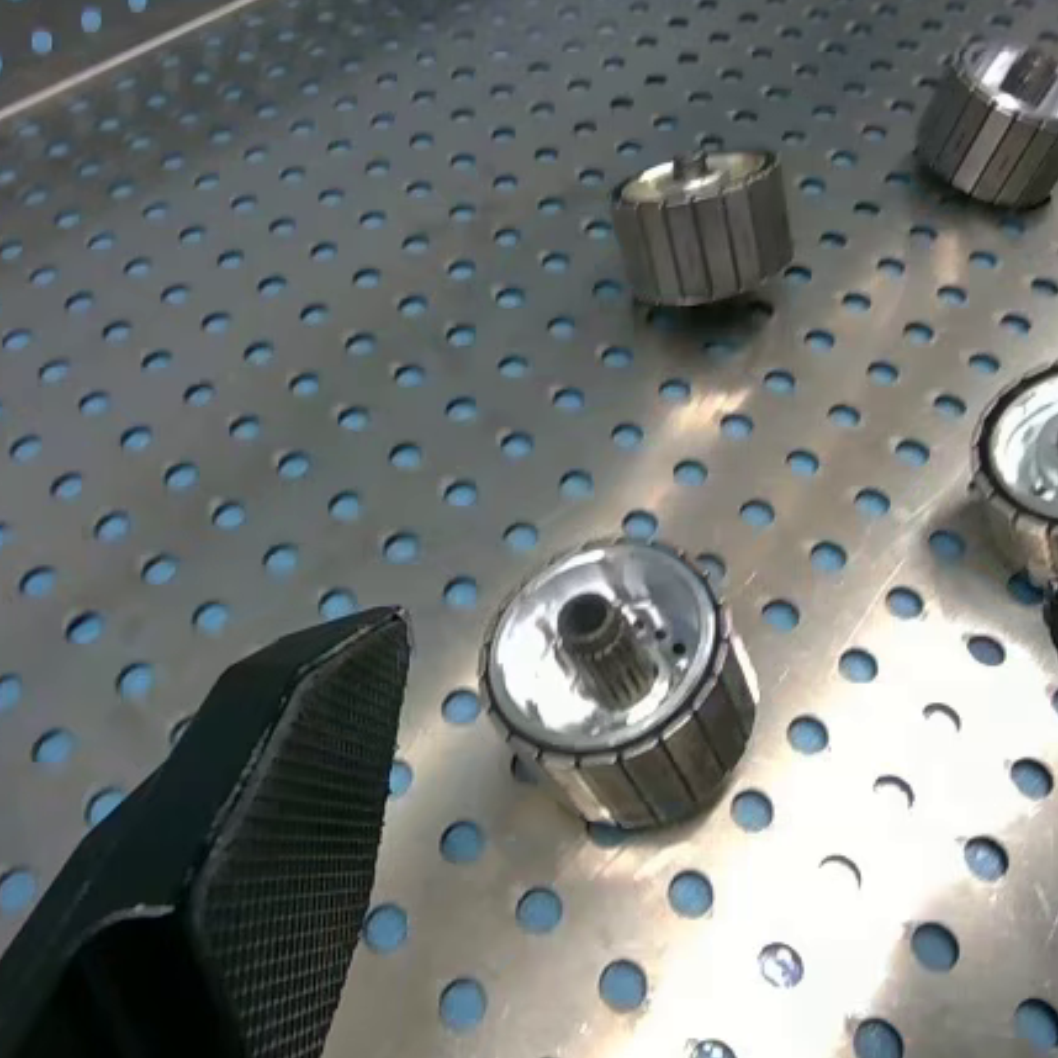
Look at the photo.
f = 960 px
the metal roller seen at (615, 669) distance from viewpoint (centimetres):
13
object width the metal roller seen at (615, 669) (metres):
0.04
